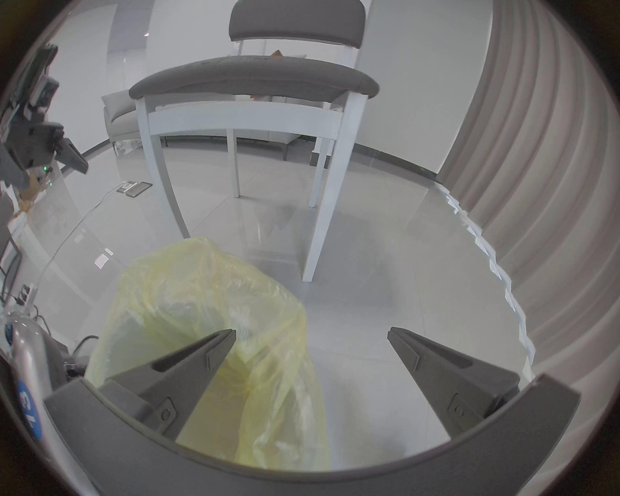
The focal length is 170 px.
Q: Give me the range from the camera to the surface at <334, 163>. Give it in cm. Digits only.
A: 23.6
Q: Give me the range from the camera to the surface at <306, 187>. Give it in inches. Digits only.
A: 32.9
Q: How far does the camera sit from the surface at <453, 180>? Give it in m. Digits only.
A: 1.219
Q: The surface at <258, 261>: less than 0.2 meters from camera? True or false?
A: false
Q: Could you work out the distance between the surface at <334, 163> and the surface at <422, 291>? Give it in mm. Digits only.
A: 500
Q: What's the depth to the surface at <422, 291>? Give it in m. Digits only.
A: 0.485
